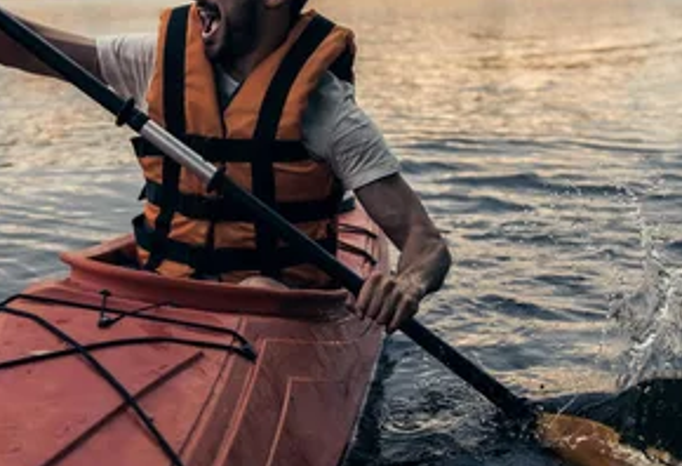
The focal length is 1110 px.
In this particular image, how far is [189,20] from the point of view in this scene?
4.00 metres

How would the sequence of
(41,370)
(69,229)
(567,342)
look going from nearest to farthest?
(41,370), (567,342), (69,229)

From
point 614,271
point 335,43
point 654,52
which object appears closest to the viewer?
point 335,43

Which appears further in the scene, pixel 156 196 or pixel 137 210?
pixel 137 210

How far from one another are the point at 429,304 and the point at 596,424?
2.20m

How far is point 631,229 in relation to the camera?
821 centimetres

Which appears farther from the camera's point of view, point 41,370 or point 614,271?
point 614,271

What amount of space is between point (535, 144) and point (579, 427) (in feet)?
24.6

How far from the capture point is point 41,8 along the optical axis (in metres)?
58.7

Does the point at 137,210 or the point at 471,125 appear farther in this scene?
the point at 471,125

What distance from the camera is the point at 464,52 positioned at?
24.6 metres

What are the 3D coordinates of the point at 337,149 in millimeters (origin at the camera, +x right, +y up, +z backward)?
(-13, 298, -3938)

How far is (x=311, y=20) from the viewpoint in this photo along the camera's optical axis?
3.99m

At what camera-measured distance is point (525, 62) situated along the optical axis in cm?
2154

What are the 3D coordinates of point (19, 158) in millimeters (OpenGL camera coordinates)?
(-3455, 798, -11843)

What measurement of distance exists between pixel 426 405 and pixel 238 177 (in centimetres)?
184

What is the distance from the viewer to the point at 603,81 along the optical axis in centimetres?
1766

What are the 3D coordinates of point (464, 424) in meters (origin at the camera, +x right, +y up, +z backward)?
(0.56, -0.86, -5.04)

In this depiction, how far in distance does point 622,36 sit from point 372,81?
1050 cm

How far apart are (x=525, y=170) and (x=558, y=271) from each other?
3.34 metres

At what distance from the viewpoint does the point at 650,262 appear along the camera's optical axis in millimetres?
6448

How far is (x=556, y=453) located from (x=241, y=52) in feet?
6.86

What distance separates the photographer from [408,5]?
5208cm
